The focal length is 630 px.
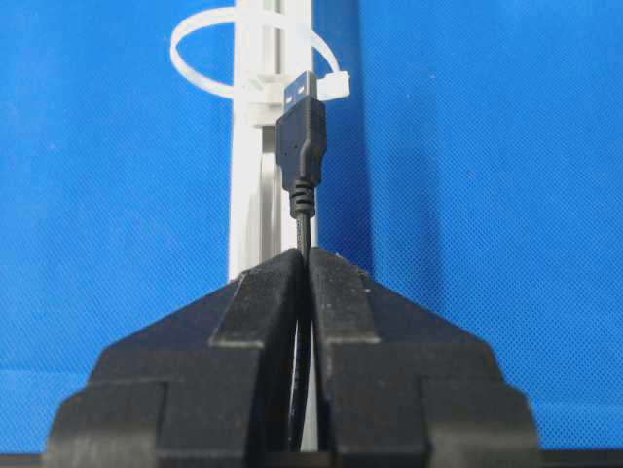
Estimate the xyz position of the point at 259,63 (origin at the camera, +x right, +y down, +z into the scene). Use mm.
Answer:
(-17, -65, 229)

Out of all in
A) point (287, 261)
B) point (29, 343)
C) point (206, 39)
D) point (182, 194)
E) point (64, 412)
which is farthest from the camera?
point (206, 39)

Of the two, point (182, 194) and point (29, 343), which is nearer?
point (29, 343)

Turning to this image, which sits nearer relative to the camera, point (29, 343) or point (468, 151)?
point (29, 343)

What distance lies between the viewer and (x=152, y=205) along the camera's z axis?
0.24m

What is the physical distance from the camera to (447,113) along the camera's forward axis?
0.26 m

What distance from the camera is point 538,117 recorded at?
0.857 ft

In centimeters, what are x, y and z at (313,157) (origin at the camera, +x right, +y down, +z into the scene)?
(0.2, -2.1, 15.8)

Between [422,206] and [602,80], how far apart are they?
0.332 ft

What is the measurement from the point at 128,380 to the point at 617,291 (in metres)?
0.21

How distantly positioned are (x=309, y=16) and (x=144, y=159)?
0.08 meters

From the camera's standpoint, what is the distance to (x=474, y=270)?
0.24m

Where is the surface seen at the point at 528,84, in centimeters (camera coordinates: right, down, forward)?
(9.3, -6.7, 26.7)

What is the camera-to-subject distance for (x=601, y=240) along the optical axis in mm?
243

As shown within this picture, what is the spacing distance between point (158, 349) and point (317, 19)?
21.3 centimetres

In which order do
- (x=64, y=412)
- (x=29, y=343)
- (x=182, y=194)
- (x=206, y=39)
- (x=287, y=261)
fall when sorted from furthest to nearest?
(x=206, y=39) → (x=182, y=194) → (x=29, y=343) → (x=287, y=261) → (x=64, y=412)

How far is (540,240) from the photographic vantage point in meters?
0.24

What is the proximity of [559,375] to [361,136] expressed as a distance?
0.12m

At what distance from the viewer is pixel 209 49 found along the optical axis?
26.6 cm

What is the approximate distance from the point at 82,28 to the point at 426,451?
0.25 m

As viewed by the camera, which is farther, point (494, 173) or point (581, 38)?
point (581, 38)

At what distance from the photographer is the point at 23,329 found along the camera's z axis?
0.22m

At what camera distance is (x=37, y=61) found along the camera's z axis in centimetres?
26.0
